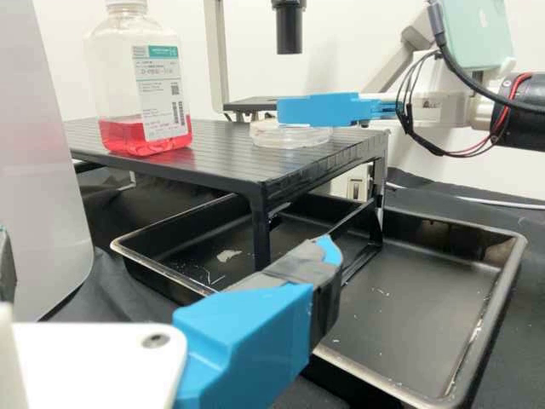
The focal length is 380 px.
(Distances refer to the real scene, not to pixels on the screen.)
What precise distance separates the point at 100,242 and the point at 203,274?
0.643 ft

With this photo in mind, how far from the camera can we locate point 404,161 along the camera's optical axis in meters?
0.81

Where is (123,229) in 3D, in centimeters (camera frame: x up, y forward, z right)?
(-3.6, 58.4, -22.5)

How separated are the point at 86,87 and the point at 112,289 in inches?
32.95

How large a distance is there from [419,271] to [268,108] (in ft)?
1.12

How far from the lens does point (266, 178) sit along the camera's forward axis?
274 mm

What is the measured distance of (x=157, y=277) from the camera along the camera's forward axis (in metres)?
0.39

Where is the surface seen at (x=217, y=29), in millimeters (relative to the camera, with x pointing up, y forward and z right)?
(311, 678, -94)

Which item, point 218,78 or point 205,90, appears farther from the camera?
point 205,90

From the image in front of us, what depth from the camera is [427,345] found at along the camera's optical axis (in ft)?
1.05

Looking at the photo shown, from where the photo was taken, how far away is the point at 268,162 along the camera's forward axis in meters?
0.32

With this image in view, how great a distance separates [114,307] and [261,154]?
8.25 inches

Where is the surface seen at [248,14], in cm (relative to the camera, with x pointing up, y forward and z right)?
(43.8, 88.2, -5.1)

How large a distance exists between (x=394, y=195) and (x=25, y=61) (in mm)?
550

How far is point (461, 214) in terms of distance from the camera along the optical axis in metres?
0.57

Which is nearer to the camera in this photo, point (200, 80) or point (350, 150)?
point (350, 150)

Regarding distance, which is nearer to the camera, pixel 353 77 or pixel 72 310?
pixel 72 310

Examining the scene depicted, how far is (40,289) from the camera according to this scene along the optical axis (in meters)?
0.36

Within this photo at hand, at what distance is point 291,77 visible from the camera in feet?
2.84

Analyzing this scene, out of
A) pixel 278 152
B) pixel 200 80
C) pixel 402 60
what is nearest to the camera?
pixel 278 152

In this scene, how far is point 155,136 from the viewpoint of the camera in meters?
0.37

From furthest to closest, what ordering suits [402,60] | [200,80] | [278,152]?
[200,80]
[402,60]
[278,152]

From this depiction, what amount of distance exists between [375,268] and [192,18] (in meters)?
0.81
